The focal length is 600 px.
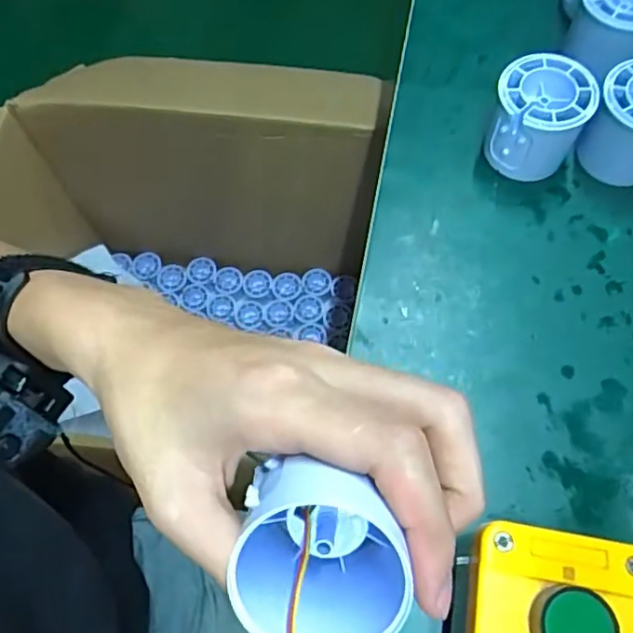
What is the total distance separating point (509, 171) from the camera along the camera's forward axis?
376mm

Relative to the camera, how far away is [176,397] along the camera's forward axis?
201 millimetres

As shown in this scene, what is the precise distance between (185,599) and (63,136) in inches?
26.33

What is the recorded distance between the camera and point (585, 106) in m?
0.337

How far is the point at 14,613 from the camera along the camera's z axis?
0.260 metres

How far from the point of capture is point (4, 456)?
25.3cm

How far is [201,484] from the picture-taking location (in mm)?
200

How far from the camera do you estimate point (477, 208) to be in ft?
1.232

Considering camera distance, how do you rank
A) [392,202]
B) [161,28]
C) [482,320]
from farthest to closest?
1. [161,28]
2. [392,202]
3. [482,320]

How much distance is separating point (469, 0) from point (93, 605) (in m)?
0.475

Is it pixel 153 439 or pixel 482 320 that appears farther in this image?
pixel 482 320

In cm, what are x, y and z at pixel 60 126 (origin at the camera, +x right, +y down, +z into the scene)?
(-36.1, -26.8, 83.9)

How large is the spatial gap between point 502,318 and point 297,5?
1.752m

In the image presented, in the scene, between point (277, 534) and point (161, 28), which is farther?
point (161, 28)

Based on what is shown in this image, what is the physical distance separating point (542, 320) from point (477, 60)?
0.198 metres

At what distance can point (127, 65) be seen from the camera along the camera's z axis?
3.048 feet

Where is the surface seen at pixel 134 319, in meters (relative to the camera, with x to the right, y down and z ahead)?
(-0.071, 0.001, 0.232)

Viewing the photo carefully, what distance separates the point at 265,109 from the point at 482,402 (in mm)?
601

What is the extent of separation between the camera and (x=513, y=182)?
381 millimetres

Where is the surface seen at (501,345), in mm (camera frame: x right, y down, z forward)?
(104, 16, 334)

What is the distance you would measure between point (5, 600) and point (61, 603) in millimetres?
45

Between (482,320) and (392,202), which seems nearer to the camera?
(482,320)

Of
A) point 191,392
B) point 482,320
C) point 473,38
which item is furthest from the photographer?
point 473,38
